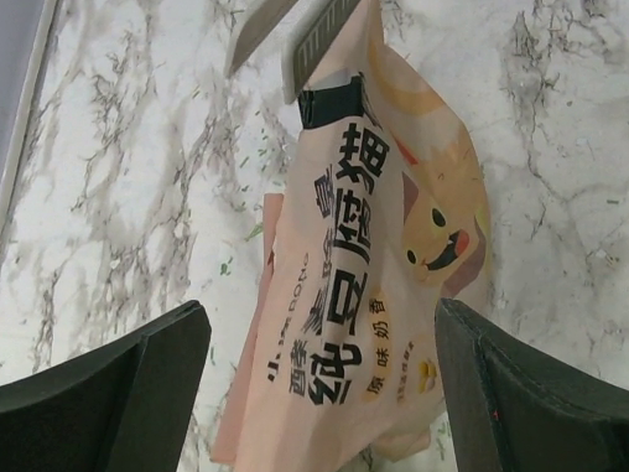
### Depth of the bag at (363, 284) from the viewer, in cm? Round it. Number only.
21

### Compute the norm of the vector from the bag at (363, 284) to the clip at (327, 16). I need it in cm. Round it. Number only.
10

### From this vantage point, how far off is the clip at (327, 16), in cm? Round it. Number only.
16

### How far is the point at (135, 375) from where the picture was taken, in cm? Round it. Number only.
10

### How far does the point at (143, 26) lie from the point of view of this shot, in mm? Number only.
522

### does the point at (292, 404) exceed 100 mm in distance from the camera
Yes

